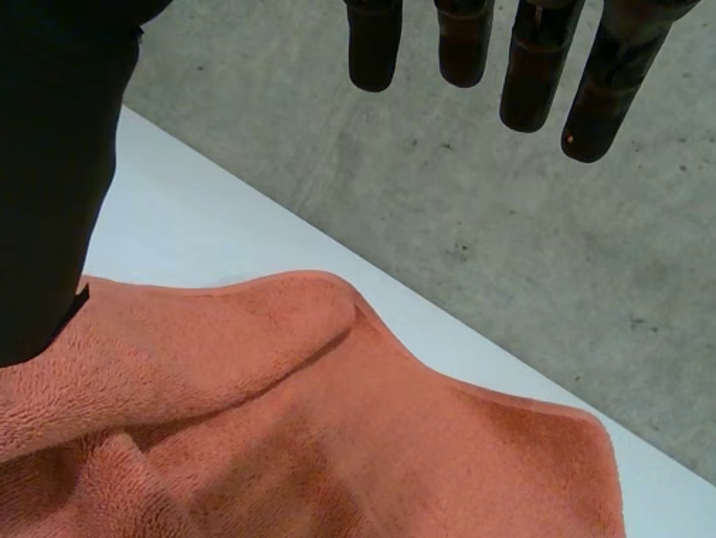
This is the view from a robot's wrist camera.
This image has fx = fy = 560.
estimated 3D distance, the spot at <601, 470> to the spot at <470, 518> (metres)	0.107
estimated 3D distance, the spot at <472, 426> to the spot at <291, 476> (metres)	0.171
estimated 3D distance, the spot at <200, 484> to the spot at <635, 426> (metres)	0.528
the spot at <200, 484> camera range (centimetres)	26.2
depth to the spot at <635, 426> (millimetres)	617
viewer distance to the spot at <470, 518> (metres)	0.331
